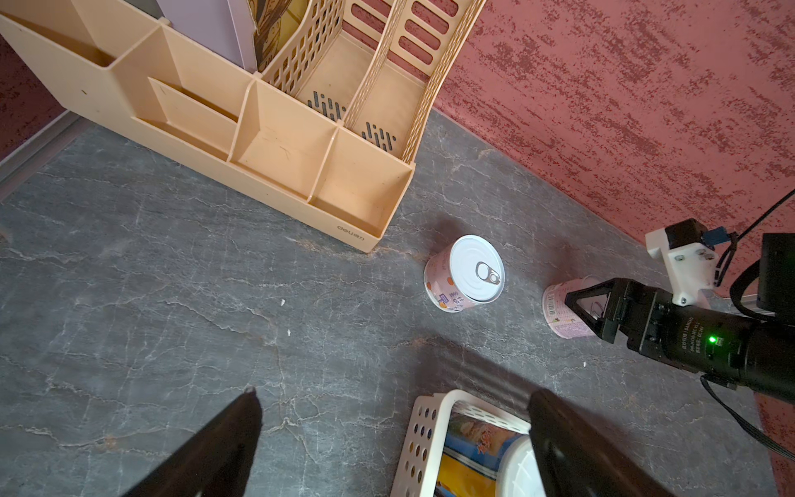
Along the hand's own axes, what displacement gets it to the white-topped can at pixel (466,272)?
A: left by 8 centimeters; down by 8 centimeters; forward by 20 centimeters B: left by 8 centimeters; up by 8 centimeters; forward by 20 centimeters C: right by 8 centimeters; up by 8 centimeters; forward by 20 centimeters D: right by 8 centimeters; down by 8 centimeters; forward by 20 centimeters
D
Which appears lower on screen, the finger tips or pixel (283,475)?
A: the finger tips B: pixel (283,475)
B
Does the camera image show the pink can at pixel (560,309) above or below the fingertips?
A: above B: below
A
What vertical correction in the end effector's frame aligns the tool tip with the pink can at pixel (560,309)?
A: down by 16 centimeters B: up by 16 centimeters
A
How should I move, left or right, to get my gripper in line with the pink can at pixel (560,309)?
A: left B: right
B
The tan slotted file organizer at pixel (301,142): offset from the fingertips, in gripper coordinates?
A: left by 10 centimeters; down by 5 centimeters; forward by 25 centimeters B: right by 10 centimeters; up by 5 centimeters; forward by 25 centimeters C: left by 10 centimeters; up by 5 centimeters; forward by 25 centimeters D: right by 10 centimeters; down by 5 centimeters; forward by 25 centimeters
C
